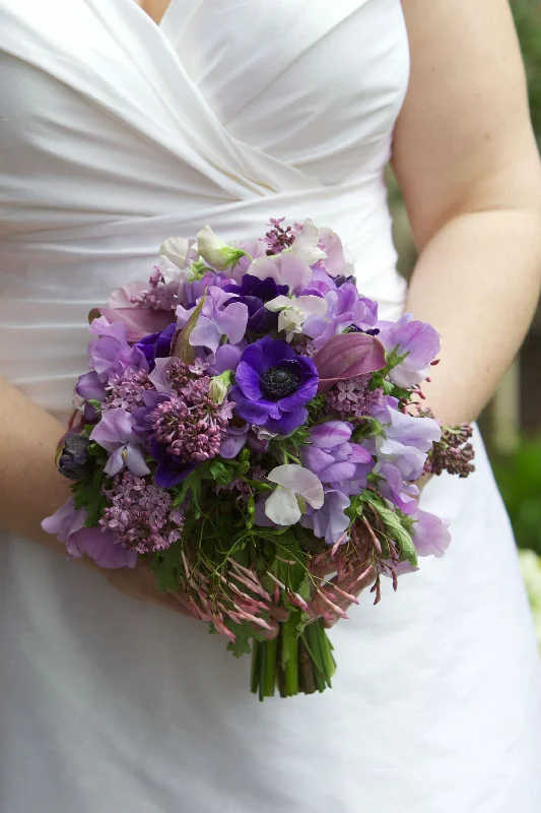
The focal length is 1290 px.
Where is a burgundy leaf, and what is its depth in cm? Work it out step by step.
Location: (347, 358)
Endpoints: (318, 370), (382, 345)
Size in the image = √((382 - 318)² + (370 - 345)²) = 69 px
Real size ≈ 4.4 cm
Depth = focal length · real size / size in the image = 1290 · 4.4 / 69 = 82.3 cm
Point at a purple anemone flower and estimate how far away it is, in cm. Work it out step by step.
Location: (274, 385)
Endpoints: (267, 336), (280, 434)
Size in the image = √((280 - 267)² + (434 - 336)²) = 99 px
Real size ≈ 6.2 cm
Depth = focal length · real size / size in the image = 1290 · 6.2 / 99 = 80.8 cm
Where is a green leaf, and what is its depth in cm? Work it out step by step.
Location: (184, 336)
Endpoints: (180, 359), (204, 294)
Size in the image = √((204 - 180)² + (359 - 294)²) = 69 px
Real size ≈ 4.5 cm
Depth = focal length · real size / size in the image = 1290 · 4.5 / 69 = 84.1 cm
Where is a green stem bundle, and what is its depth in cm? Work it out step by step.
Location: (292, 662)
Endpoints: (251, 681), (331, 644)
Size in the image = √((331 - 251)² + (681 - 644)²) = 88 px
Real size ≈ 7.0 cm
Depth = focal length · real size / size in the image = 1290 · 7.0 / 88 = 102.6 cm
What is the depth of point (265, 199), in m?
1.096
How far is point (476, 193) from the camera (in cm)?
119.2
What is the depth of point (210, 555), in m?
0.863
